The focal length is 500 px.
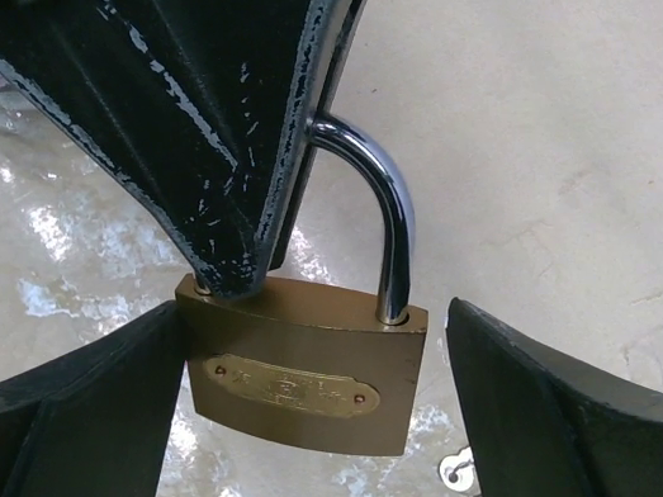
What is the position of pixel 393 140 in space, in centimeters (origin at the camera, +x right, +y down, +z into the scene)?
(3.6, -6.3, 29.2)

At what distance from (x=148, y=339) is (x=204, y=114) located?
0.185 ft

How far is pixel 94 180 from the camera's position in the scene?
26.6cm

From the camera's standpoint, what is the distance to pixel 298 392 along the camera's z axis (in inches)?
5.21

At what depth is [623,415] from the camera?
65 millimetres

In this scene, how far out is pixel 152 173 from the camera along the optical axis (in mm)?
97

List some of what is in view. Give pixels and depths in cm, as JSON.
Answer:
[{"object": "brass padlock", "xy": [306, 382], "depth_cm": 13.0}]

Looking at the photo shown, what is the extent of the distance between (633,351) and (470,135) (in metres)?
0.17

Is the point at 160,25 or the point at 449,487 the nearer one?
the point at 160,25

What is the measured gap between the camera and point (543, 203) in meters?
0.30

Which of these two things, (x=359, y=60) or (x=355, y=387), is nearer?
(x=355, y=387)

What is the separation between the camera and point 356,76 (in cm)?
29.1

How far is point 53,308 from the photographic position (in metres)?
0.26

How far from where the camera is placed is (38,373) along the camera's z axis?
0.291 feet

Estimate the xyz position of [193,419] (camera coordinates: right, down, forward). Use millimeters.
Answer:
(-75, 93, 268)

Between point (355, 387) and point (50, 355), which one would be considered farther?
point (50, 355)

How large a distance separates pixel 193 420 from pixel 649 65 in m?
0.35

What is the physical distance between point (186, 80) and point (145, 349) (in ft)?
0.20
